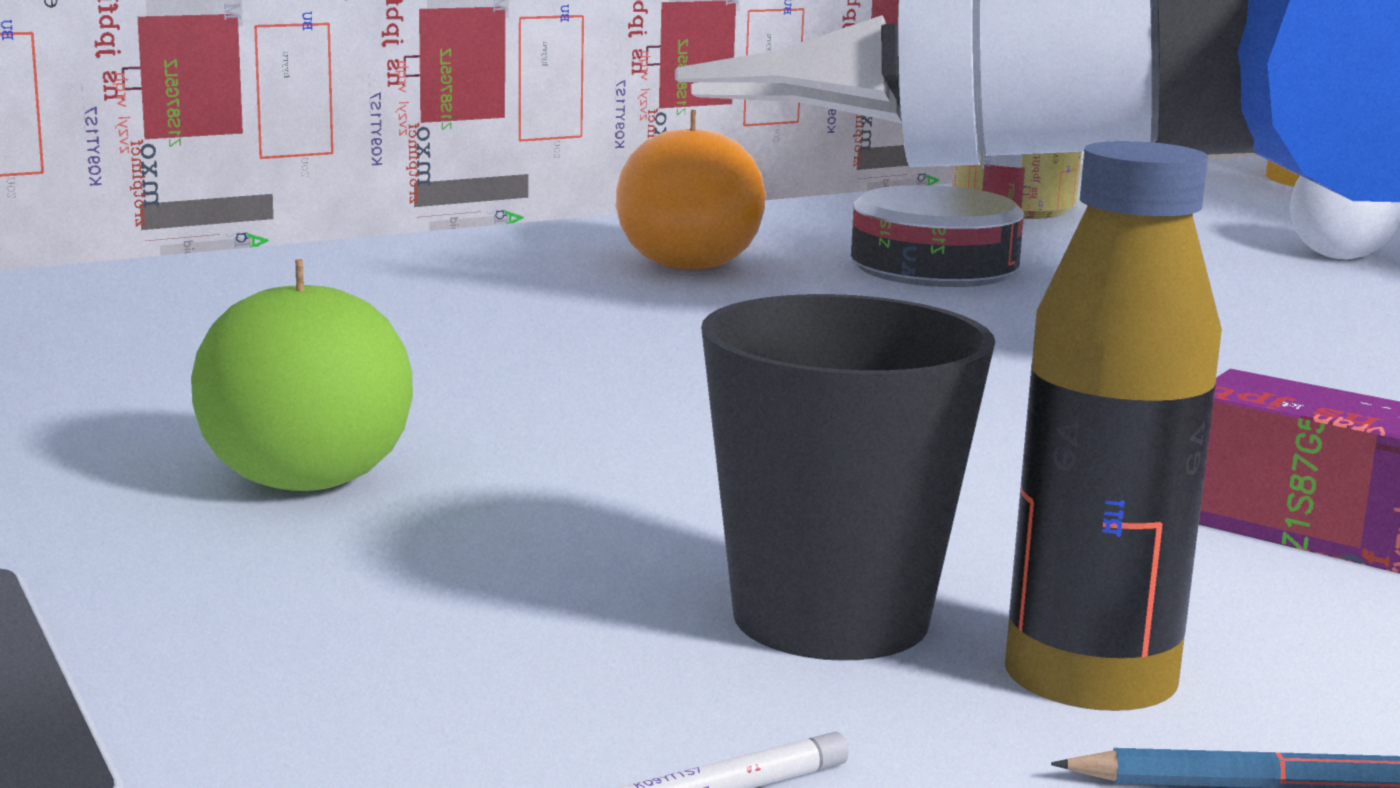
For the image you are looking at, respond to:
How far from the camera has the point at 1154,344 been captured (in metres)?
0.452

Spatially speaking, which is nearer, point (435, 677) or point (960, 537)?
point (435, 677)

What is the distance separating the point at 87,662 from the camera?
0.489m

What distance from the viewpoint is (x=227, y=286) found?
0.864 metres

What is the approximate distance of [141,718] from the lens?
1.512 feet

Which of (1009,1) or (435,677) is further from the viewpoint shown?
(1009,1)

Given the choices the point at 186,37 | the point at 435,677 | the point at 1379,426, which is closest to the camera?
the point at 435,677

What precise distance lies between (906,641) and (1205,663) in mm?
82

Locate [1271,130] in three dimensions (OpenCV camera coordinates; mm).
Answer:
(210, -97, 682)

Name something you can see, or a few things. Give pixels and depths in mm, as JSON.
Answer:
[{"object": "cup", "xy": [840, 463], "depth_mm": 479}]

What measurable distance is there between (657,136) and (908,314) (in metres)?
0.395

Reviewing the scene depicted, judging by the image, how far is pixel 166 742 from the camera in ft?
1.475

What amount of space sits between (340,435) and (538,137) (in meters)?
0.715

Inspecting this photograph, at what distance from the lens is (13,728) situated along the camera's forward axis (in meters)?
0.437

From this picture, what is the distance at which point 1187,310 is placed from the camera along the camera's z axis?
45.5 centimetres

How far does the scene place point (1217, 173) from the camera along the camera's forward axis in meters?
1.224

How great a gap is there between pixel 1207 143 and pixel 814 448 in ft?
1.035

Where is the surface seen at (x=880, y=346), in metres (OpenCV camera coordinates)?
(0.052, -0.014, 0.541)
